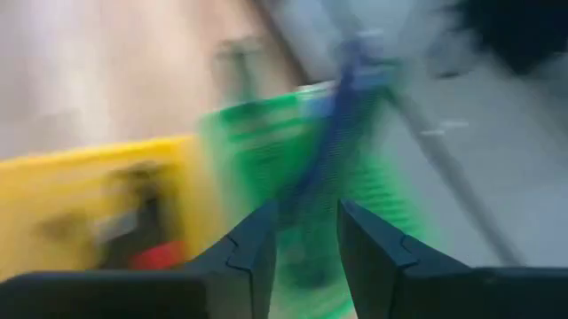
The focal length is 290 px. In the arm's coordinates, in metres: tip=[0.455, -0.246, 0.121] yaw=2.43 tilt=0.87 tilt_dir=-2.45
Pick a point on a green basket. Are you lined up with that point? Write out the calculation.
Green basket: pixel (249, 136)
Where the gripper would land, going straight down: (261, 263)
Offset right in the picture ≈ -0.019 m
Offset up in the picture ≈ 0.077 m
Picture right, in the arm's axes = (cos(yaw), sin(yaw)) = (cos(2.43), sin(2.43)) = (-0.757, 0.653)
Picture up, in the arm's axes = (-sin(yaw), cos(yaw)) = (-0.653, -0.757)
Move = offset right × picture right + offset up × picture up = -0.019 × (-0.757, 0.653) + 0.077 × (-0.653, -0.757) = (-0.036, -0.071) m
Target = tip + move = (0.455, -0.246) + (-0.036, -0.071) = (0.419, -0.317) m
Length of the move = √((-0.036)² + (-0.071)²) = 0.080 m
Lined up (within 0.02 m)? 0.080 ≥ 0.02, so no
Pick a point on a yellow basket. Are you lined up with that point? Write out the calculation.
Yellow basket: pixel (54, 185)
Where the gripper would land, going straight down: (261, 263)
Offset right in the picture ≈ -0.140 m
Offset up in the picture ≈ 0.035 m
Picture right, in the arm's axes = (cos(yaw), sin(yaw)) = (cos(2.43), sin(2.43)) = (-0.757, 0.653)
Picture up, in the arm's axes = (-sin(yaw), cos(yaw)) = (-0.653, -0.757)
Move = offset right × picture right + offset up × picture up = -0.140 × (-0.757, 0.653) + 0.035 × (-0.653, -0.757) = (0.083, -0.118) m
Target = tip + move = (0.455, -0.246) + (0.083, -0.118) = (0.538, -0.364) m
Length of the move = √(0.083² + (-0.118)²) = 0.144 m
Lined up (within 0.02 m)? 0.144 ≥ 0.02, so no
